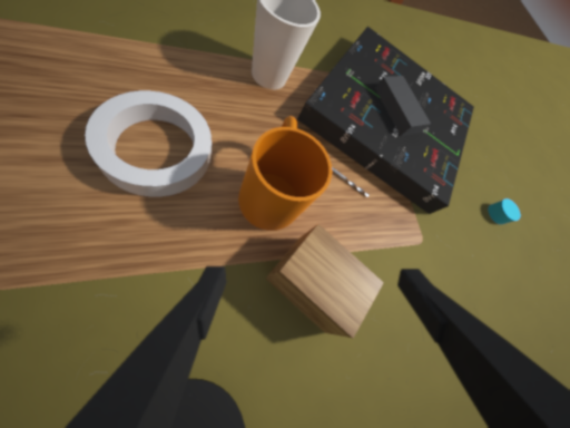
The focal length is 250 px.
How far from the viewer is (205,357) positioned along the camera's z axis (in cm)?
21.3

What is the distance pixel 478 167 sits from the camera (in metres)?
0.422

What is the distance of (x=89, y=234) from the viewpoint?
0.219 m

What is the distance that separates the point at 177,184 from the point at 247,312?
0.138 m

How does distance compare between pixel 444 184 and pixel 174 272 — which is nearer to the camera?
pixel 174 272

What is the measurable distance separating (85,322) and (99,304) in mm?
15

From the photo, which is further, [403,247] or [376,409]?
[403,247]

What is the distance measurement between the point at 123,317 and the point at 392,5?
715 millimetres

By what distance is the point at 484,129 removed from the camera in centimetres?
46.9

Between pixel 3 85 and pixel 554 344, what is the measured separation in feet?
2.319

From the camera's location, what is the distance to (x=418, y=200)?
33.9 cm

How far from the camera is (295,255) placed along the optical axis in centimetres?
21.4

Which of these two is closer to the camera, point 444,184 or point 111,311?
point 111,311

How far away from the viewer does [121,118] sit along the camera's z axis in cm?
24.8

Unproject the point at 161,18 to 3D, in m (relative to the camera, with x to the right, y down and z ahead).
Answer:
(-0.161, -0.256, 0.328)

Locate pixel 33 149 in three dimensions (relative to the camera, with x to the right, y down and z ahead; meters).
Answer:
(-0.229, -0.058, 0.229)

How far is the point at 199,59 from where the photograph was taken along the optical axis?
0.323 m
